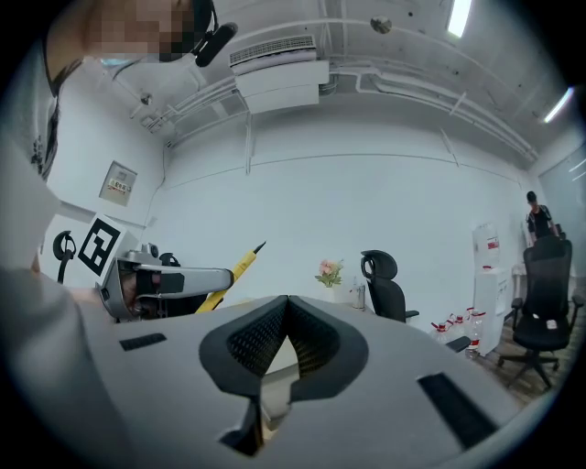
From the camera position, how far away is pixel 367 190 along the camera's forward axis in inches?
45.49

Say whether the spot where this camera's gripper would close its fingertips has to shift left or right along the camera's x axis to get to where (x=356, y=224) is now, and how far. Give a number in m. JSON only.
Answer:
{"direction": "right", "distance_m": 0.561}

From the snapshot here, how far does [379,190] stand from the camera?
1.132 m

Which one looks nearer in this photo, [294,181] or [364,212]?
[364,212]

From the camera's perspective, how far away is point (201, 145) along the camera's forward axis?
5.703ft

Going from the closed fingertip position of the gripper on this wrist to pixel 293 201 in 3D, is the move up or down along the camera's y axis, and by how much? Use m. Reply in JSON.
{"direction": "up", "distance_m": 0.308}

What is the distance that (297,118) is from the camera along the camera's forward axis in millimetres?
1529

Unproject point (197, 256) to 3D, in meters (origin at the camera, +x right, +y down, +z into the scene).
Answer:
(-1.047, 0.296, 1.349)

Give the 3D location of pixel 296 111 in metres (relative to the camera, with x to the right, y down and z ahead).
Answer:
(0.065, -1.646, 1.578)

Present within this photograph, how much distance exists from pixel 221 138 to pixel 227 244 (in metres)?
1.561

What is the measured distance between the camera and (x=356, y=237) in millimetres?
1089

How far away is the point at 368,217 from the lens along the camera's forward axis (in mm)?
1104

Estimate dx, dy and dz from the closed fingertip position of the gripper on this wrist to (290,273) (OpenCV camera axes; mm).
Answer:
(0, 317, 1023)

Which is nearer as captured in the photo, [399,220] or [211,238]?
[399,220]

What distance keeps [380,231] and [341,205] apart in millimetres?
408

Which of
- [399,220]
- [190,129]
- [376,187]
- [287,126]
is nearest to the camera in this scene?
[399,220]

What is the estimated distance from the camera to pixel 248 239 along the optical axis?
1.270 m

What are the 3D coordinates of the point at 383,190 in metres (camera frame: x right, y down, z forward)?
(0.855, -0.367, 1.126)

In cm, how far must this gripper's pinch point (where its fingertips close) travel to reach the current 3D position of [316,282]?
106.1

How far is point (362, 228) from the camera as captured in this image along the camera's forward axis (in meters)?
1.096

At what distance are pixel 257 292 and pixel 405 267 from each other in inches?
50.87

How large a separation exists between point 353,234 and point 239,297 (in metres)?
1.166

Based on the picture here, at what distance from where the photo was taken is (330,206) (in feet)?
3.906

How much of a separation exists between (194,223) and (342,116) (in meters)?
2.263

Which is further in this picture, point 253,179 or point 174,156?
point 174,156

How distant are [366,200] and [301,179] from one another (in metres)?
0.637

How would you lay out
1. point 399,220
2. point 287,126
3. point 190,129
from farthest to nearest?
1. point 190,129
2. point 287,126
3. point 399,220
